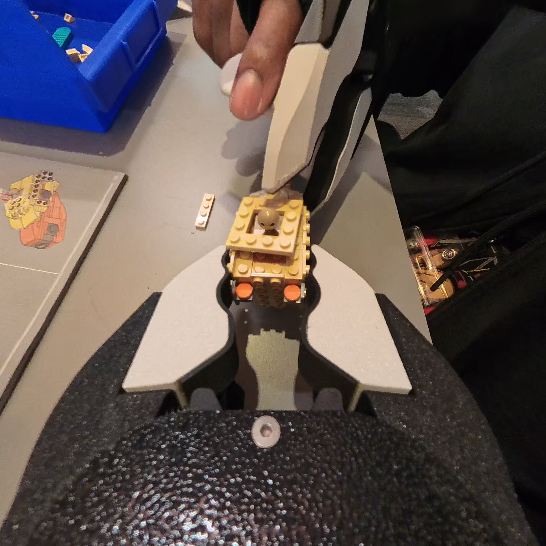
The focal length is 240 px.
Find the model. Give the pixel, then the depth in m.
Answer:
(270, 254), 0.115 m

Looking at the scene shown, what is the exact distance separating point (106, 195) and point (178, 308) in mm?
163

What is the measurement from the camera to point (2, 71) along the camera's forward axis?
0.558 feet

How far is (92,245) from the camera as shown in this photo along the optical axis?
17.6cm

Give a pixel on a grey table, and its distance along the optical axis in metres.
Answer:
(157, 155), 0.215 metres

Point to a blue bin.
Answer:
(60, 43)

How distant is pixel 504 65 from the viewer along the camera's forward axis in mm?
183

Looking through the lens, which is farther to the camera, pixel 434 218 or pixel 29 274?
pixel 434 218

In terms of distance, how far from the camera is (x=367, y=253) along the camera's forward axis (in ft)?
0.634

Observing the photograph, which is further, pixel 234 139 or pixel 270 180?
pixel 234 139

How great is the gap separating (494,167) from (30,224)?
353 millimetres

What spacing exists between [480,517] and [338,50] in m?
0.142

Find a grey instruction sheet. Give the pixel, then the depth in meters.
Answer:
[29,260], 0.164 meters

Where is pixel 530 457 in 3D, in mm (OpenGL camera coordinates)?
(159, -114, -154)

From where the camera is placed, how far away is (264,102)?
101 millimetres

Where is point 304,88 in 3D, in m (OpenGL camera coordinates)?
(0.012, 0.072, -0.092)

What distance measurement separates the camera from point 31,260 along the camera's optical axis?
0.164 metres

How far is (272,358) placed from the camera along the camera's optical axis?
0.156 meters

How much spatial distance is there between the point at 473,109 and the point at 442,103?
0.159 ft

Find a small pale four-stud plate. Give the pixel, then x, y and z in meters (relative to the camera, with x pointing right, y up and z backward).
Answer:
(205,210), at (-0.055, 0.051, -0.193)

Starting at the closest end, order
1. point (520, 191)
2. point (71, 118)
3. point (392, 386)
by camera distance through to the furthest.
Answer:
point (392, 386)
point (520, 191)
point (71, 118)

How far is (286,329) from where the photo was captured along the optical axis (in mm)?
165
